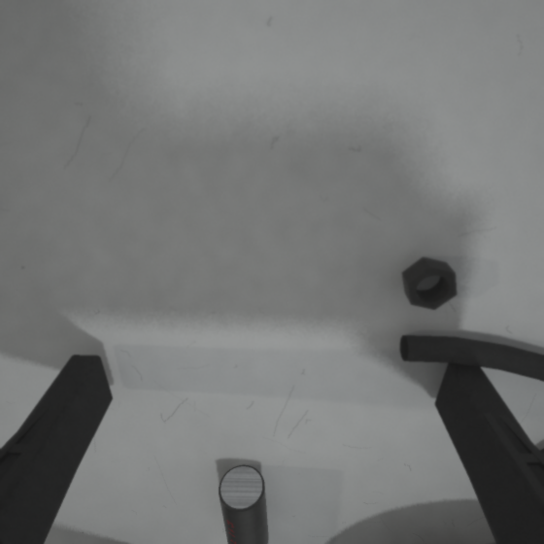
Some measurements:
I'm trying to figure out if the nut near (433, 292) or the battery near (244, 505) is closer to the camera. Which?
the nut
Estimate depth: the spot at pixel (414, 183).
around 0.070 metres
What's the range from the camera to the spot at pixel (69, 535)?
around 0.144 metres
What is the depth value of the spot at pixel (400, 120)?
around 0.065 metres
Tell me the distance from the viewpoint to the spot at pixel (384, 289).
around 0.082 metres
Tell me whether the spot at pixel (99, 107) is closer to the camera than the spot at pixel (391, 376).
yes
